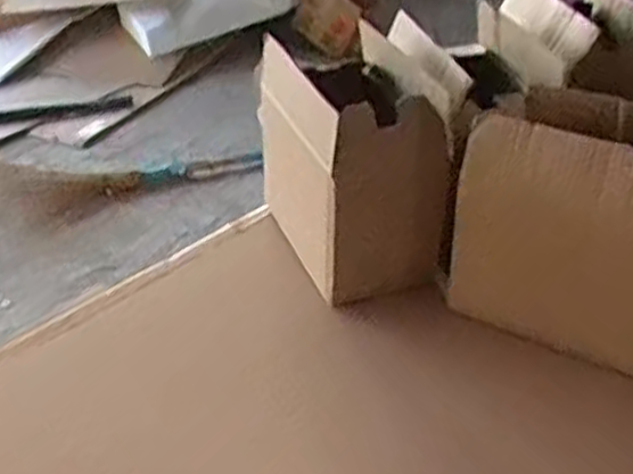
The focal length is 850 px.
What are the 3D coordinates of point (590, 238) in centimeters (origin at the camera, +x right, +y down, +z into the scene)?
(27.1, 0.1, 85.1)

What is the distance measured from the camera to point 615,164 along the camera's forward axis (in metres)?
0.77

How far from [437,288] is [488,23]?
15.06 inches

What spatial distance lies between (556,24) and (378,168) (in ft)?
1.07

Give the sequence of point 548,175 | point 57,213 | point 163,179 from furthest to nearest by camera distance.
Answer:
point 163,179 > point 57,213 > point 548,175

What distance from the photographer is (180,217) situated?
9.063ft

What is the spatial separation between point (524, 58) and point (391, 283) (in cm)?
32.2

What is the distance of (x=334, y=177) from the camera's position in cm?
84.7

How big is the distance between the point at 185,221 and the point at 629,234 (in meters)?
2.06

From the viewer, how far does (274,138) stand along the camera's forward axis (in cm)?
100.3

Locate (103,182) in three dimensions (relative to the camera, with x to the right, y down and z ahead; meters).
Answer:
(-0.693, -0.178, 2.730)

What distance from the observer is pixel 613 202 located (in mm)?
798

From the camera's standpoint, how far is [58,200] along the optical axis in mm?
2646

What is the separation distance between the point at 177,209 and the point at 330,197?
200.5 cm

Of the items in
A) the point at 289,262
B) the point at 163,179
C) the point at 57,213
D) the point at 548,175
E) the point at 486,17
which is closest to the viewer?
the point at 548,175

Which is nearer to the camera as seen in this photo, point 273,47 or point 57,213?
point 273,47

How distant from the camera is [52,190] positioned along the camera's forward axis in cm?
264.1

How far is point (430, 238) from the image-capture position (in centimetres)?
90.7

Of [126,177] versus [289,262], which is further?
[126,177]

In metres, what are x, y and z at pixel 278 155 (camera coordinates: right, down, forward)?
(-0.045, -0.097, 1.002)

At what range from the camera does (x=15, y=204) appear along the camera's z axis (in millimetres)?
2577

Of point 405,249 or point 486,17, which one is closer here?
point 405,249

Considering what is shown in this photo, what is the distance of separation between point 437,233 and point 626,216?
7.58 inches
